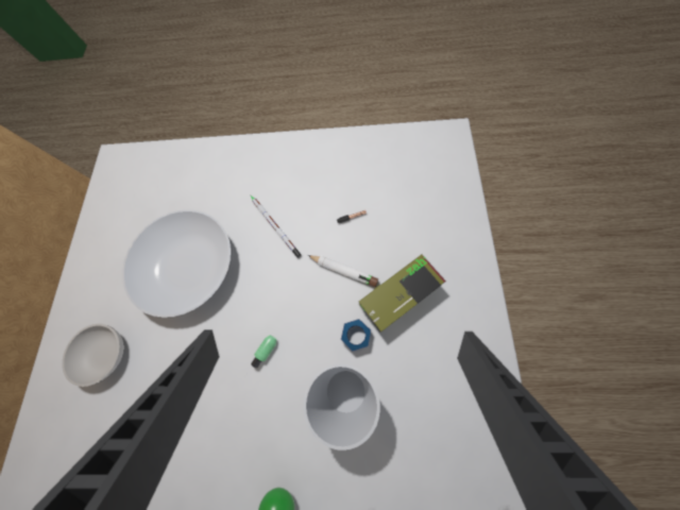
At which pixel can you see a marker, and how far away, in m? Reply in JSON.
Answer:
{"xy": [345, 270], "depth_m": 0.404}

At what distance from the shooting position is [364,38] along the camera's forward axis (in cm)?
146.8

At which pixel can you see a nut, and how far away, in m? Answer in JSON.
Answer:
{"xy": [344, 335], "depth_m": 0.371}

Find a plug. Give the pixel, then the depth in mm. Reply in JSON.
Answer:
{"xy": [264, 351], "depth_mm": 375}

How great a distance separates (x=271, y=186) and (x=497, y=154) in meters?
1.13

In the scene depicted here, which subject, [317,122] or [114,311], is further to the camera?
[317,122]

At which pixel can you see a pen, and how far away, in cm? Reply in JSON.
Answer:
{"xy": [276, 227], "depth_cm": 44.0}

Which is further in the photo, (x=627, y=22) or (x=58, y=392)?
(x=627, y=22)

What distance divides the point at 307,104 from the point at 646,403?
5.749 feet

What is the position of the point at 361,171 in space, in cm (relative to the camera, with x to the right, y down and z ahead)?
(3.8, -14.5, 47.1)

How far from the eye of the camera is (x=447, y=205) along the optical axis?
17.29 inches

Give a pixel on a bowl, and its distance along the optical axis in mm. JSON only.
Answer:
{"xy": [175, 262], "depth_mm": 442}

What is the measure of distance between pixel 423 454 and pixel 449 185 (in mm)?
390

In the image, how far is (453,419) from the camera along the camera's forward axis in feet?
1.14

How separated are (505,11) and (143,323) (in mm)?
2110

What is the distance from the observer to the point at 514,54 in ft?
4.43

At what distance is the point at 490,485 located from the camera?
1.066ft

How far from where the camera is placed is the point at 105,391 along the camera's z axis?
0.39m

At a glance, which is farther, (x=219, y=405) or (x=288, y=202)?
(x=288, y=202)

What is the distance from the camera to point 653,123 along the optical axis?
1.17 m

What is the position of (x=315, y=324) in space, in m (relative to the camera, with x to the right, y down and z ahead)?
(-0.037, 0.102, 0.398)

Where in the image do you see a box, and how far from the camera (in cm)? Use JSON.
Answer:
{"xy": [401, 292], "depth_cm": 36.4}

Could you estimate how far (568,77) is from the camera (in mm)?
1284
